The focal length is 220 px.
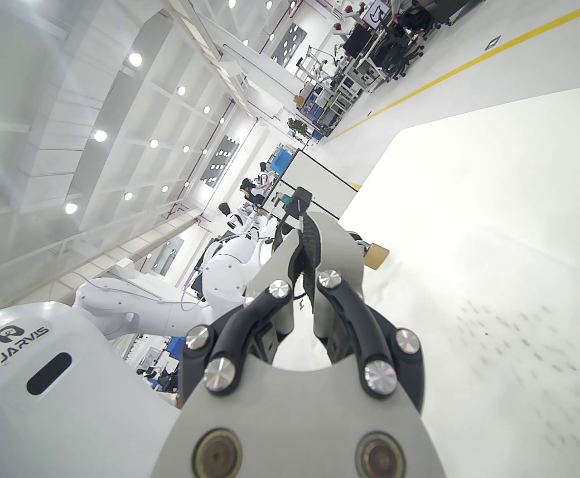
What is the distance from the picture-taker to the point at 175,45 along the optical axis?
361.4 cm

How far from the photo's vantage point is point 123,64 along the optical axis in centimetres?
300.0

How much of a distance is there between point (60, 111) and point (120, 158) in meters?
1.409

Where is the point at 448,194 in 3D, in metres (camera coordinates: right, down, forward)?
(0.263, -0.057, 0.349)

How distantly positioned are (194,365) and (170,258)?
672.0 cm

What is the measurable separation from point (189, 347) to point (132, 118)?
499.9 cm

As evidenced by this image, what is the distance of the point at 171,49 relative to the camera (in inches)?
142.58

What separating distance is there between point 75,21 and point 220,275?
3.786m

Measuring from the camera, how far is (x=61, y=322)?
34.5cm

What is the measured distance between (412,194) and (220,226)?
237.38 inches

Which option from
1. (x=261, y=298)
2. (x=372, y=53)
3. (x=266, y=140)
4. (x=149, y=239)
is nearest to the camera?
(x=261, y=298)

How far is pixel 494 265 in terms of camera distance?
0.749 feet

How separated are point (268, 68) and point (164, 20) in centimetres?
237.5

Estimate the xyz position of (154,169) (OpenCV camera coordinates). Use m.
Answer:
(-3.193, -1.393, 4.958)

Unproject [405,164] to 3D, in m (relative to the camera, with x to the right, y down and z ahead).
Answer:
(0.288, -0.161, 0.531)

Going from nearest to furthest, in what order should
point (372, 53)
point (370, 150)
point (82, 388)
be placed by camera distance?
point (82, 388), point (370, 150), point (372, 53)

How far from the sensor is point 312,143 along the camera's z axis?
634.3 cm

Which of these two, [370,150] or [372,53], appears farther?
[372,53]

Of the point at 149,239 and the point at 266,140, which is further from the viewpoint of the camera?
the point at 266,140

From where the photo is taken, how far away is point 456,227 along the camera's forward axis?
303 mm

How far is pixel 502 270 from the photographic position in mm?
218

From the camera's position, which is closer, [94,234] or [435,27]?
[435,27]

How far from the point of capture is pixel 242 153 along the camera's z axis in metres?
6.212
